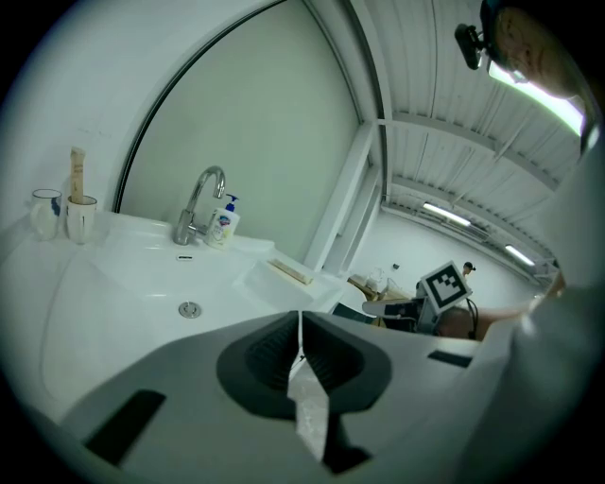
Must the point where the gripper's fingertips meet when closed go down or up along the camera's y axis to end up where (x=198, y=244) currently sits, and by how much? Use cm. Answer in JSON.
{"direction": "up", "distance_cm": 4.5}

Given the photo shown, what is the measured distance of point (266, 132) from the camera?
2.101 feet

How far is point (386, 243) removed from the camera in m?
3.802

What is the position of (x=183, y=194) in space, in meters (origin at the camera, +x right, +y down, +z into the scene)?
(-0.484, -0.195, 0.469)

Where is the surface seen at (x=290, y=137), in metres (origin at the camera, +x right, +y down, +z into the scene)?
(-0.073, -0.657, 0.778)

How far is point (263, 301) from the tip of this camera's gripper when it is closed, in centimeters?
47.0

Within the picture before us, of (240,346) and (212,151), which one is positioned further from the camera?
(212,151)

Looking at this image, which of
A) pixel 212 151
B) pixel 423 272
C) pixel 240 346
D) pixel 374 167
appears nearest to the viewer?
pixel 240 346

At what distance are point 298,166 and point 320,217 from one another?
27.36 inches

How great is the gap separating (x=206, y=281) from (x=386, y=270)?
436.1 centimetres

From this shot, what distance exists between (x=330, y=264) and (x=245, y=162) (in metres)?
2.118

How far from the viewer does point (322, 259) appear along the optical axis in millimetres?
1636

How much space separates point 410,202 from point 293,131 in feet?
12.983

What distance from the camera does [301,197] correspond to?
3.649 ft

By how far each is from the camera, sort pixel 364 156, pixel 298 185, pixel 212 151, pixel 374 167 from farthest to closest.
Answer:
pixel 374 167 > pixel 364 156 > pixel 298 185 > pixel 212 151

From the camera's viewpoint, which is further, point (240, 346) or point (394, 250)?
point (394, 250)

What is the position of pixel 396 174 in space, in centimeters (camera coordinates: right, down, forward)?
(210.2, -150.9, 266.9)

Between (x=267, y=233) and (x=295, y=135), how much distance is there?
680 mm

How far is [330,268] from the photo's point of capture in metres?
2.430

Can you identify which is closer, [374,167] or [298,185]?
[298,185]

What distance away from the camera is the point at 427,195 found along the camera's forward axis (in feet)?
7.929

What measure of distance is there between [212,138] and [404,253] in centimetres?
461.2

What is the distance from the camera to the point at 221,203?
0.626 m

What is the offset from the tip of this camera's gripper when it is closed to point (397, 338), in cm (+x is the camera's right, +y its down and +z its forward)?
(4.1, -0.3, -5.2)

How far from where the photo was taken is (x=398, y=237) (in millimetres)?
3678

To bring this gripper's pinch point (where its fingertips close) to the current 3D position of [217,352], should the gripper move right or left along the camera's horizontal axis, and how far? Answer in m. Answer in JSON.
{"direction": "left", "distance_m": 0.045}

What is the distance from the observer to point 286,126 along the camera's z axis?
716mm
